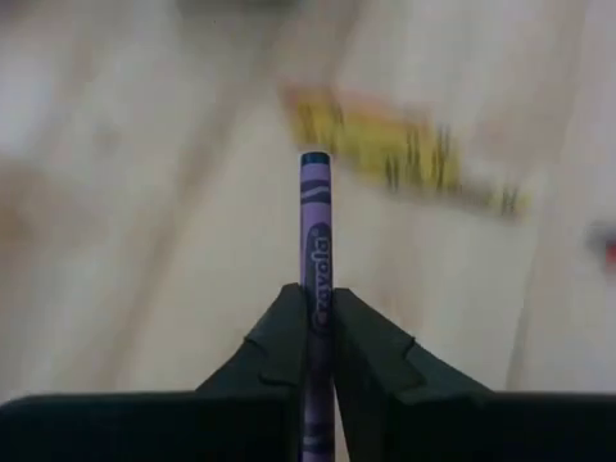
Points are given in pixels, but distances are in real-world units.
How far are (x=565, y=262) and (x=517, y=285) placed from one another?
2.6 cm

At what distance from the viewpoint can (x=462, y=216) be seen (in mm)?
222

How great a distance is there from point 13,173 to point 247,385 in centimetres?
26.6

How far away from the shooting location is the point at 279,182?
0.235 meters

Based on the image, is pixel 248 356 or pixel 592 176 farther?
pixel 592 176

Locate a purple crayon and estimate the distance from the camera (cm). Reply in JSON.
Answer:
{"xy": [313, 231], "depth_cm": 10.6}

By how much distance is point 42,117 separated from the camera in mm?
260

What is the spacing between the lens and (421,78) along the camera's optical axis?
250 millimetres

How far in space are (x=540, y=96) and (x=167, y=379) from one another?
254 mm

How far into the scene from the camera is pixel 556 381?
19.5cm

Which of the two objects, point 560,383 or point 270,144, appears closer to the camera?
point 560,383

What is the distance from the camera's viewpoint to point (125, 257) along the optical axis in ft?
0.744

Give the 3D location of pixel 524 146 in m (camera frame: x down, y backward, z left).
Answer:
(-0.045, -0.232, -0.116)

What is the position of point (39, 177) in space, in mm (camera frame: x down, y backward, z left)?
(-33, -247, 167)

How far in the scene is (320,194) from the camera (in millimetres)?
108

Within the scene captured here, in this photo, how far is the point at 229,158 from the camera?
24.2cm

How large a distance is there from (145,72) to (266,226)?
137 millimetres

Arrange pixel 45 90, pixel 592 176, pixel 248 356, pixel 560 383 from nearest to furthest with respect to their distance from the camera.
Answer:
pixel 248 356
pixel 560 383
pixel 592 176
pixel 45 90
